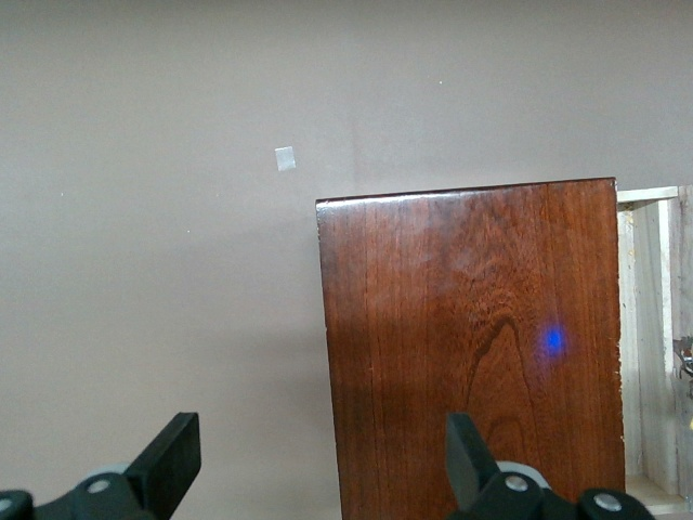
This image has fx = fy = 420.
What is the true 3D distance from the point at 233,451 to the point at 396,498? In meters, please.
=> approx 0.308 m
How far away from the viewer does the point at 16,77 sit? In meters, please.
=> Close to 0.562 m.
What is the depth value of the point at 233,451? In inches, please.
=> 23.5 in.
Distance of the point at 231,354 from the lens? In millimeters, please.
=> It's roughly 585 mm from the lens.
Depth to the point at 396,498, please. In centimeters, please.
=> It's about 37.7 cm away.
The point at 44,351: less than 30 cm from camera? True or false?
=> false
